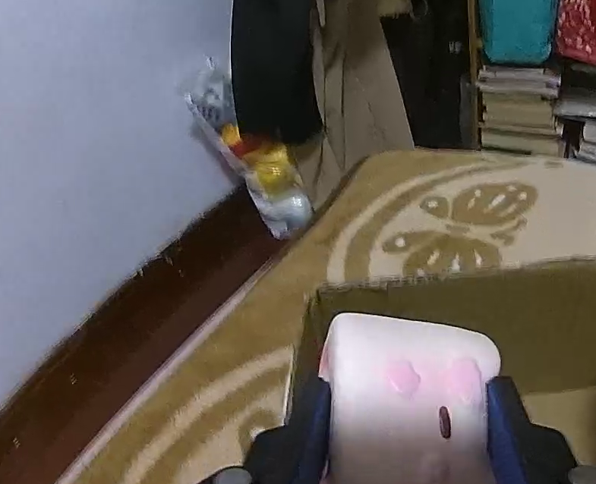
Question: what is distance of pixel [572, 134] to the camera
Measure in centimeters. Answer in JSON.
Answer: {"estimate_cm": 96.8}

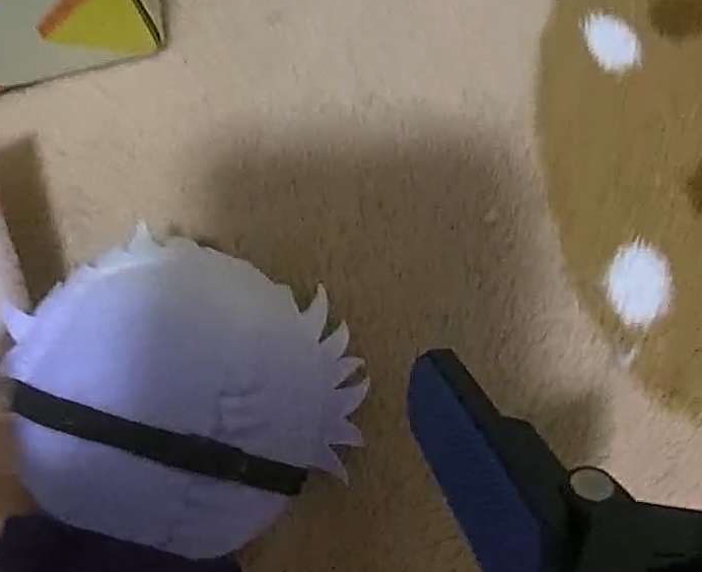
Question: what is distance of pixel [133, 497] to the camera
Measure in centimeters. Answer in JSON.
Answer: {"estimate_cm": 10.7}

